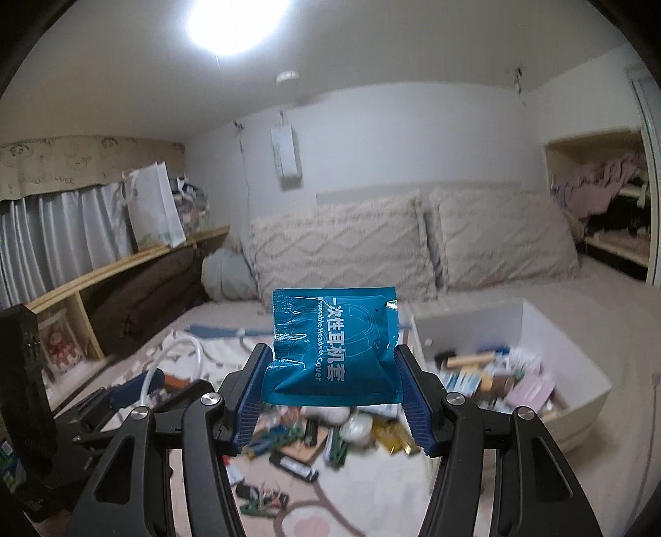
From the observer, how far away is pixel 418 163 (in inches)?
45.18

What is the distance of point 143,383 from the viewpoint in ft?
0.520

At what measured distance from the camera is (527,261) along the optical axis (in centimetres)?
75.0

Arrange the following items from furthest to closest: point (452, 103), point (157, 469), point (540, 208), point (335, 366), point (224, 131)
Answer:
point (224, 131), point (452, 103), point (540, 208), point (335, 366), point (157, 469)

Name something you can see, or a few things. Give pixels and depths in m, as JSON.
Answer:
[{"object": "white box", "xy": [517, 368], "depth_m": 0.378}, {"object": "blue foil packet", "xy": [335, 347], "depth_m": 0.109}]

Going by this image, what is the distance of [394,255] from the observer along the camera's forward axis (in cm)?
86.4

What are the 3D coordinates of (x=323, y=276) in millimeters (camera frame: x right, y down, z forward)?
(-34, -26, 891)

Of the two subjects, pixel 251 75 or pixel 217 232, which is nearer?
pixel 251 75

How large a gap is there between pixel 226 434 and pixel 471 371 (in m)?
0.450

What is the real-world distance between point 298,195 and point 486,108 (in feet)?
3.881

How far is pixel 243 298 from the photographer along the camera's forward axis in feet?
3.494

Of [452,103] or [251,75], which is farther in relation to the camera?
[452,103]

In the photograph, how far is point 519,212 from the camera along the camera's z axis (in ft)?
2.556

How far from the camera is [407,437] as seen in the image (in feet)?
1.057

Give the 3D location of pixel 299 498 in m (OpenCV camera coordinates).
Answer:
(-0.045, 0.287, 0.251)

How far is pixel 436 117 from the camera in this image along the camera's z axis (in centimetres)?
103.9

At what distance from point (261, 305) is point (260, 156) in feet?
2.773

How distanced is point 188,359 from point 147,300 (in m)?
0.314
